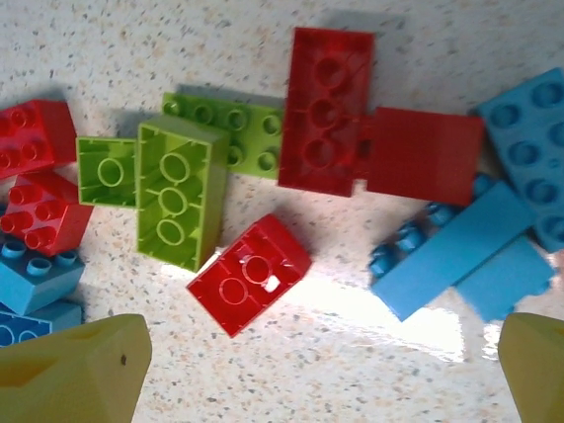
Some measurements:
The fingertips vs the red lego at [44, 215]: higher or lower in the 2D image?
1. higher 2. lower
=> 2
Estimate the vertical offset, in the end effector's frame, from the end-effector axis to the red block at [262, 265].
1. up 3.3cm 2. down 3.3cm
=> 2
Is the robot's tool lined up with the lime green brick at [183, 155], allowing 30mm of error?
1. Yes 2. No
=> 2
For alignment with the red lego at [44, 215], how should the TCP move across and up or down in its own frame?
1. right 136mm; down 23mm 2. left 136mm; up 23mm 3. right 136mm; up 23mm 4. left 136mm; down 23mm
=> 4
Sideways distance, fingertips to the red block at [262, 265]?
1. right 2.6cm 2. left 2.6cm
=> 2
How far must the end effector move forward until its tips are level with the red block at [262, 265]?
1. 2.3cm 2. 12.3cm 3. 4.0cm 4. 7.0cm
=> 4
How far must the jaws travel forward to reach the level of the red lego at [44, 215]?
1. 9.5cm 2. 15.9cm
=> 1
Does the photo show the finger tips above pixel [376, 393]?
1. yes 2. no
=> 1
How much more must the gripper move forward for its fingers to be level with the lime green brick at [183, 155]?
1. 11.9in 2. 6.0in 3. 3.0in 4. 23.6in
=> 3
